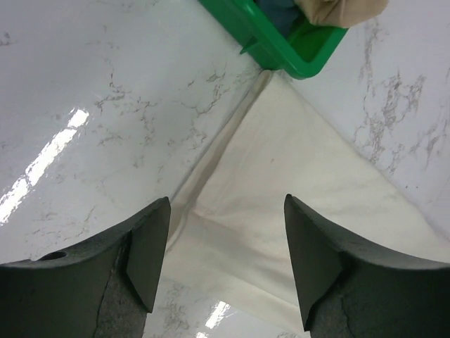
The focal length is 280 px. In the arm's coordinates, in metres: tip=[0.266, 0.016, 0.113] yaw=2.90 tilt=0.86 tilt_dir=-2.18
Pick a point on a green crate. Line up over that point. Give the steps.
Green crate: at (302, 54)
Going straight down, the gripper lands at: (180, 180)
Gap right in the image: about 0.094 m
Gap up in the image: about 0.107 m
Image right, in the arm's axes = (cos(yaw), sin(yaw)) = (cos(2.90), sin(2.90)) = (-0.971, 0.239)
Image up, in the arm's axes = (-sin(yaw), cos(yaw)) = (-0.239, -0.971)
Move = gap right * image right + gap up * image up = 0.094 * (-0.971, 0.239) + 0.107 * (-0.239, -0.971) = (-0.117, -0.081) m
Target = tip + move = (0.266, 0.016) + (-0.117, -0.081) = (0.149, -0.065) m
Distance to move = sqrt((-0.117)^2 + (-0.081)^2) = 0.142 m
Already lined up (within 0.02 m)? 0.142 >= 0.02, so no
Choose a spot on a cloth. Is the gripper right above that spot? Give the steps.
Cloth: at (339, 13)
Going straight down, the gripper lands at: (180, 180)
Gap right in the image: about 0.113 m
Gap up in the image: about 0.134 m
Image right, in the arm's axes = (cos(yaw), sin(yaw)) = (cos(2.90), sin(2.90)) = (-0.971, 0.239)
Image up, in the arm's axes = (-sin(yaw), cos(yaw)) = (-0.239, -0.971)
Move = gap right * image right + gap up * image up = 0.113 * (-0.971, 0.239) + 0.134 * (-0.239, -0.971) = (-0.142, -0.103) m
Target = tip + move = (0.266, 0.016) + (-0.142, -0.103) = (0.124, -0.087) m
Distance to move = sqrt((-0.142)^2 + (-0.103)^2) = 0.175 m
Lined up (within 0.02 m)? 0.175 >= 0.02, so no
